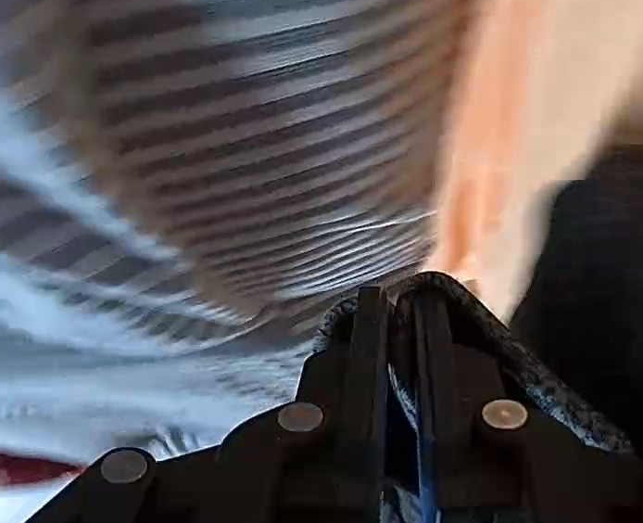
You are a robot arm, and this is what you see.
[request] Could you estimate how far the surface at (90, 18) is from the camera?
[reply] 138 millimeters
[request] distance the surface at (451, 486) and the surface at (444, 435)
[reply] 8 millimeters
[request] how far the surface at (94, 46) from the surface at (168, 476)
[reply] 123 millimeters
